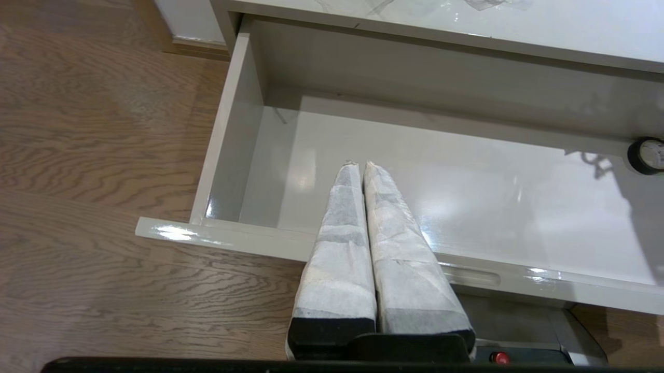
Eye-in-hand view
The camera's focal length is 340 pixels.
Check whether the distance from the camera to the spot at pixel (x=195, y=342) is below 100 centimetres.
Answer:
yes
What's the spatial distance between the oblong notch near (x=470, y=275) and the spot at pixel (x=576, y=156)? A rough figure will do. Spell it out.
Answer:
thirty-seven centimetres
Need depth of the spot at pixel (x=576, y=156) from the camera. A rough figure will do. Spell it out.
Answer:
fifty-seven centimetres
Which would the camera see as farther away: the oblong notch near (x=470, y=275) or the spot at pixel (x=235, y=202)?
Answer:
the spot at pixel (x=235, y=202)
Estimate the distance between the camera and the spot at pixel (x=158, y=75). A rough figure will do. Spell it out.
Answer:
one hundred three centimetres
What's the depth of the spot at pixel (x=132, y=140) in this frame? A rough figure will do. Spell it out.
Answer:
ninety-seven centimetres
